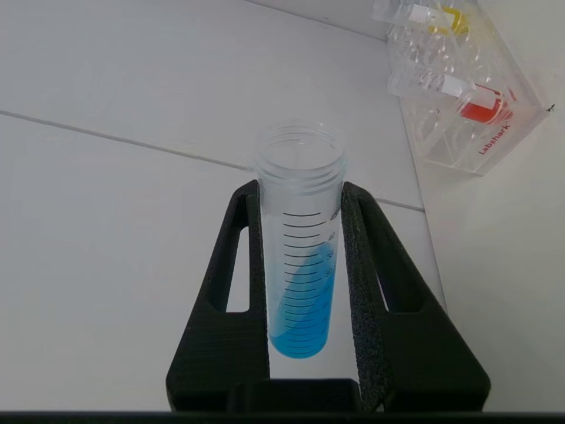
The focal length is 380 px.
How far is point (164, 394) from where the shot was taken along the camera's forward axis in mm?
278

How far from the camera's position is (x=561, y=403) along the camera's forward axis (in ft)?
0.911

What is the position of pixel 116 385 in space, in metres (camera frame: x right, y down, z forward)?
(-0.121, 0.126, 0.272)

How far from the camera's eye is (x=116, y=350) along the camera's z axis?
0.286 m

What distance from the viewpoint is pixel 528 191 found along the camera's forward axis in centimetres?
33.6

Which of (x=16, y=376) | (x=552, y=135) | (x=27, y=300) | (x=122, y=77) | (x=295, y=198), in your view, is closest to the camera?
(x=295, y=198)

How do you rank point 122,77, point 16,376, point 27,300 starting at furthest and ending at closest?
point 122,77
point 27,300
point 16,376

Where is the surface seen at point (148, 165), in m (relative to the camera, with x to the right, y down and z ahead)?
(-0.142, -0.050, 0.397)

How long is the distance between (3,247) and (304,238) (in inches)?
11.63

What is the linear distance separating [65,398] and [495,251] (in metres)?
0.379

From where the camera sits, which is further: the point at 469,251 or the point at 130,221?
the point at 469,251

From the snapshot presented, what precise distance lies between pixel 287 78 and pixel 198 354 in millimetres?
536

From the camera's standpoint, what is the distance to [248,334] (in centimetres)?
7.6

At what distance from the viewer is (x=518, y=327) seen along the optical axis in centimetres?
32.6

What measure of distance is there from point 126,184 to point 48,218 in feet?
0.250

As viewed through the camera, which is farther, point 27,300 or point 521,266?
point 521,266

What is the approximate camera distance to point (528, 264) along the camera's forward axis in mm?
327

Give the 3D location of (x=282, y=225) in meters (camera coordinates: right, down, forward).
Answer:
(0.000, 0.005, 0.134)

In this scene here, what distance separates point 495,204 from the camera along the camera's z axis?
372mm

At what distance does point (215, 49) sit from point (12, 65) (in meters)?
0.259

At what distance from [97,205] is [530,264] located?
0.387 meters

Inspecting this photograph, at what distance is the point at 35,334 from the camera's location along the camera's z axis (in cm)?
27.6

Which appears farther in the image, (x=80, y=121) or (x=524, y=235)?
(x=80, y=121)
